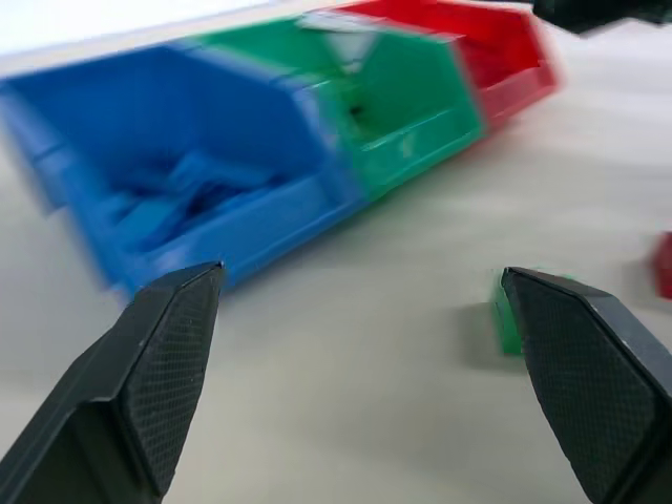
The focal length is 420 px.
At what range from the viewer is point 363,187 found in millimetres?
214

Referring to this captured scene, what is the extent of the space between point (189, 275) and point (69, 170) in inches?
4.68

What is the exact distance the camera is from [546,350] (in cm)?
8.2

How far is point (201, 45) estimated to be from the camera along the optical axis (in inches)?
9.85

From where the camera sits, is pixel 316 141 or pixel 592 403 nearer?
pixel 592 403

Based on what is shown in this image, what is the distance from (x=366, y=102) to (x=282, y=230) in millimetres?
182

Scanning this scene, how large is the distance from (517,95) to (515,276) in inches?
10.27

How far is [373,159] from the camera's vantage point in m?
0.22

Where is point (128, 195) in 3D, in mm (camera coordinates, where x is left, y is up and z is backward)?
(123, 35, -246)

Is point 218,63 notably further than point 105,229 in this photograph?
Yes

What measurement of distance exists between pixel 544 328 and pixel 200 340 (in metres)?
0.07

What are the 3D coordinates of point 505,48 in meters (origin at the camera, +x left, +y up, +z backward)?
(-0.149, 0.180, -0.357)

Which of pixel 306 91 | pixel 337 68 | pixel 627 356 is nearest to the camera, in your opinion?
pixel 627 356

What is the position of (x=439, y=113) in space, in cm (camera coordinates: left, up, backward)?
(-6.5, 8.8, -25.8)

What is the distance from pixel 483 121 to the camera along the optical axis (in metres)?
0.28

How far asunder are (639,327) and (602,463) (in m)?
0.02

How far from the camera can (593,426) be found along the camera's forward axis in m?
0.07

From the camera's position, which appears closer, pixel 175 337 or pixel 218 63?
pixel 175 337

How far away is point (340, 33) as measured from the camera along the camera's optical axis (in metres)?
0.32

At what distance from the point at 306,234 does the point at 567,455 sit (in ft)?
0.46

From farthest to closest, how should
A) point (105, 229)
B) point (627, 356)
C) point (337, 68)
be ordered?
point (337, 68), point (105, 229), point (627, 356)

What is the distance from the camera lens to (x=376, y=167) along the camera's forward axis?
22.3cm

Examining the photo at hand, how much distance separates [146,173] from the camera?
0.856 feet
